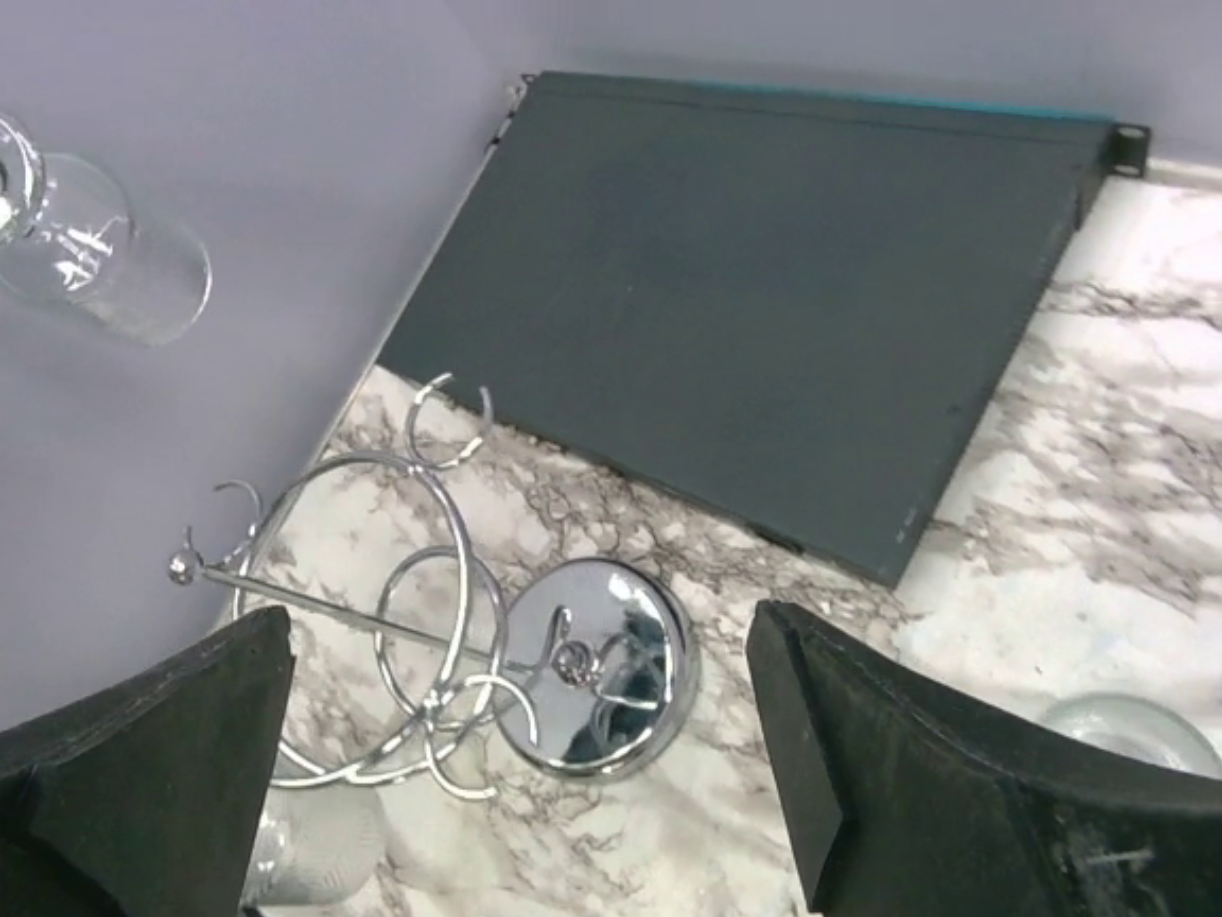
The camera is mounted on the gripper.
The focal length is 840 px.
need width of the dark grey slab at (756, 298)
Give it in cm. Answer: Roughly 28.6 cm
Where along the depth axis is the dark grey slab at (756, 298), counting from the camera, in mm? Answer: Roughly 532 mm
